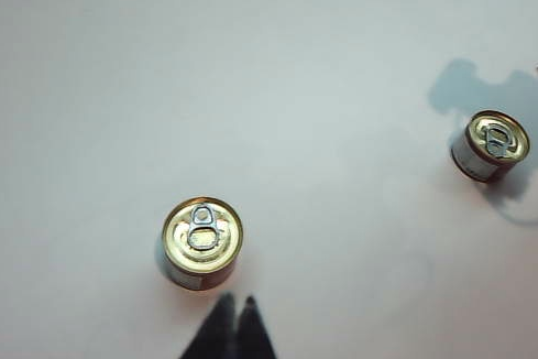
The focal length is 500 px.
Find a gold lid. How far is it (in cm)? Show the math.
Position in the image: (202, 231)
Opposite edges: (163, 235), (241, 235)
Span in pixels = 241 - 163 = 78 px
Physical span ≈ 5.1 cm
Depth = focal length * physical span / span in pixels = 500 * 5.1 / 78 = 32.7 cm
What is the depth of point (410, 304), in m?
0.377
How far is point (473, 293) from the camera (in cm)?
39.1
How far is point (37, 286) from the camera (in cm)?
34.0
